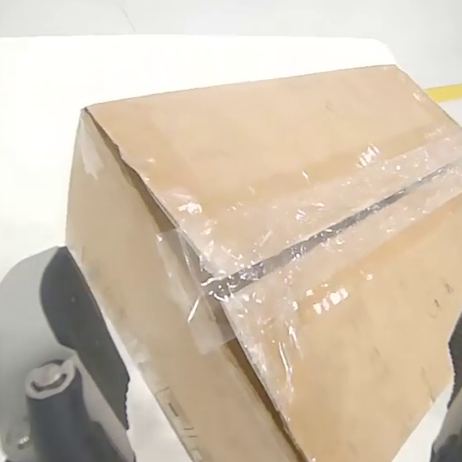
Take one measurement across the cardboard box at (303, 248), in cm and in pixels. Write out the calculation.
Real size ≈ 23.2 cm
Edge pixels: (215, 87), (407, 436)
Size in pixels = sqrt((407 - 215)^2 + (436 - 87)^2) = 398 px
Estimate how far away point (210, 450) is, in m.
0.259
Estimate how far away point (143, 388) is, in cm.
30.7
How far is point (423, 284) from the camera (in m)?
0.257
